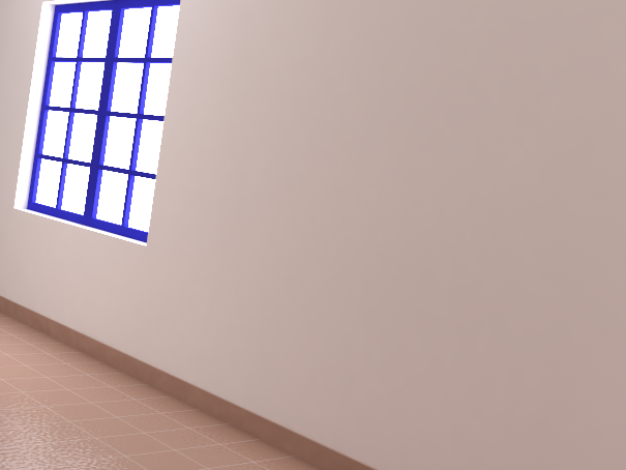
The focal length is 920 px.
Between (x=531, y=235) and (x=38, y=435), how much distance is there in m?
2.18

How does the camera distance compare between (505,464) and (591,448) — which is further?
(505,464)

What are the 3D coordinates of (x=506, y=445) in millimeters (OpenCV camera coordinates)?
(684, 742, 3288)

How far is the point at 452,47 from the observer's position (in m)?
3.56

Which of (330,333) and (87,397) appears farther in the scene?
(87,397)

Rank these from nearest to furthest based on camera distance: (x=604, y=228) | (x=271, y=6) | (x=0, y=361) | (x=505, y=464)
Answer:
(x=604, y=228) → (x=505, y=464) → (x=271, y=6) → (x=0, y=361)

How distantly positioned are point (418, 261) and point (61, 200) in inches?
128

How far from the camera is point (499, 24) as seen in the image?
3.40m

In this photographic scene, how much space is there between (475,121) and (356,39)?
78cm

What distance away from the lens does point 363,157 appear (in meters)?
3.88

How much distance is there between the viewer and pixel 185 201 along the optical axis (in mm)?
4838

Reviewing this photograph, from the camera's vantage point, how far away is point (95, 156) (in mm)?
5755

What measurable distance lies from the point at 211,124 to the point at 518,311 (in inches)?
81.9

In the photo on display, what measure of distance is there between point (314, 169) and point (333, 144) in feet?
0.52

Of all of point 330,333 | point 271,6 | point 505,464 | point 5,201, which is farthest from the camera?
point 5,201

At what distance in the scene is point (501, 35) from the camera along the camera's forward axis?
3387 millimetres

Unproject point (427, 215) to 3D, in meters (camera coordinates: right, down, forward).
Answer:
(0.45, -0.08, 3.61)

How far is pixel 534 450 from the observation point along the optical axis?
320cm

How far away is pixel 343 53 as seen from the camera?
402 centimetres

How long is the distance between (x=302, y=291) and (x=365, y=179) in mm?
609

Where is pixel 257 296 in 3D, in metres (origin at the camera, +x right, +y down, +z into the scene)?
(-0.26, 0.29, 4.35)

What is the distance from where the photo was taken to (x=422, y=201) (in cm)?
363

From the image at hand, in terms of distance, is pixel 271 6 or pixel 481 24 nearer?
pixel 481 24
